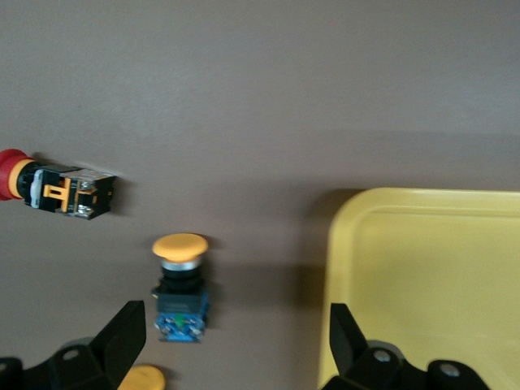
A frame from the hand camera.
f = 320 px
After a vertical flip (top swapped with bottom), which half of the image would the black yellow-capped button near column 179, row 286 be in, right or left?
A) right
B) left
B) left
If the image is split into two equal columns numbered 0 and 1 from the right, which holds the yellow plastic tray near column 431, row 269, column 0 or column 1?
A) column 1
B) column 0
B) column 0
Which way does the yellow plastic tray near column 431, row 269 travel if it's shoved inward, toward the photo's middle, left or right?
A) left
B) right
A) left
